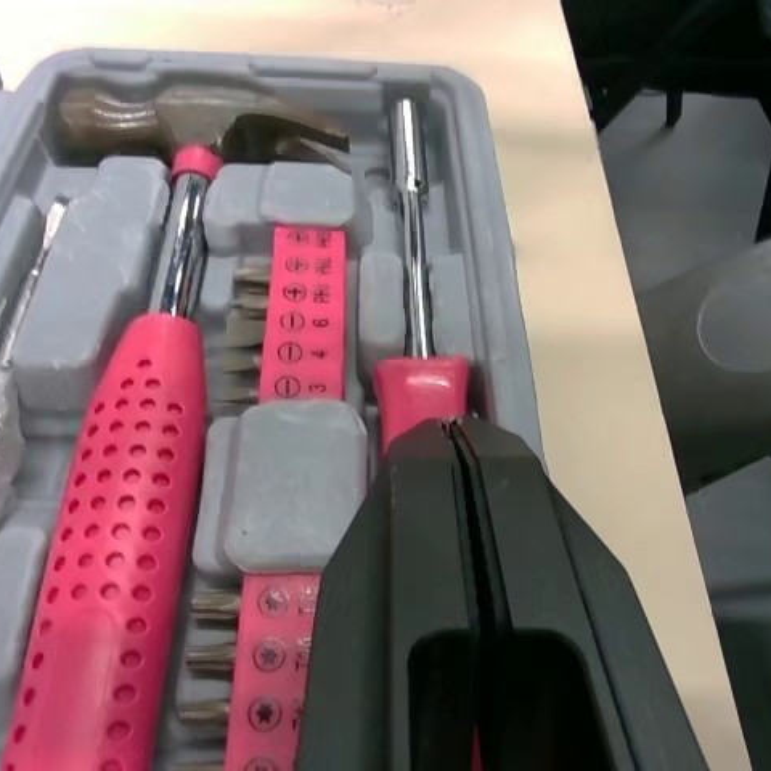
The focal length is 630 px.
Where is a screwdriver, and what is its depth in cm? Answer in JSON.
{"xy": [87, 702], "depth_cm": 8.8}
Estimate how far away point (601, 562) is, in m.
0.065
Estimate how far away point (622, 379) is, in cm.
14.5
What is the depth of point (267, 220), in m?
0.137
